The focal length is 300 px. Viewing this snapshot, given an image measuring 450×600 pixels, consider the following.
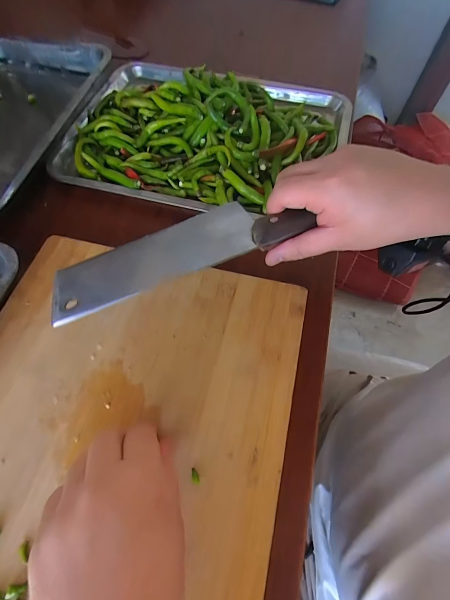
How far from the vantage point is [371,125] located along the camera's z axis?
1.296 metres

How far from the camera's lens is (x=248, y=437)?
0.833 ft

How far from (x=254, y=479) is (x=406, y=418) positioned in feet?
0.511

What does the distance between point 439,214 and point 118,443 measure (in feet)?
0.904

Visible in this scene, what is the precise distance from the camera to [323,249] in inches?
9.99

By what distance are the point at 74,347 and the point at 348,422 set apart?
13.33 inches

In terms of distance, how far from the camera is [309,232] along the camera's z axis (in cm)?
25.3

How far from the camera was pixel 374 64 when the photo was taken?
1.273 m

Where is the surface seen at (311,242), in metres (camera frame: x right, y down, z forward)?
(0.071, -0.047, 0.250)

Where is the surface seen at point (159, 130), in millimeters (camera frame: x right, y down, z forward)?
(-92, -238, 426)

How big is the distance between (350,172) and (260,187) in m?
0.186

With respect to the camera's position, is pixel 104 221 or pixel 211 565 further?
pixel 104 221

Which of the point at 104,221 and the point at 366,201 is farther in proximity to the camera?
the point at 104,221

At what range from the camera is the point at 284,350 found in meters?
0.284

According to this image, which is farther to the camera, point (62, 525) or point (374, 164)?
point (374, 164)

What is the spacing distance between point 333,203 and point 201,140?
0.255 meters

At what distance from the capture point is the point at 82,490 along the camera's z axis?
6.55 inches

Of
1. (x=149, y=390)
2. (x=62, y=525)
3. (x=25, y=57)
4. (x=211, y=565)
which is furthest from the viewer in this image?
(x=25, y=57)

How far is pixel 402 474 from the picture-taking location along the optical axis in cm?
25.9

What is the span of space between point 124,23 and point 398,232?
85.8 centimetres

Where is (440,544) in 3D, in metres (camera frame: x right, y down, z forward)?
(0.142, 0.160, 0.199)

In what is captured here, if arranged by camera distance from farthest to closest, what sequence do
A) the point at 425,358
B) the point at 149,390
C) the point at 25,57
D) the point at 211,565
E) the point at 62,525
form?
the point at 425,358 > the point at 25,57 > the point at 149,390 > the point at 211,565 > the point at 62,525

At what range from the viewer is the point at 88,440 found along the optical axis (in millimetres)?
251
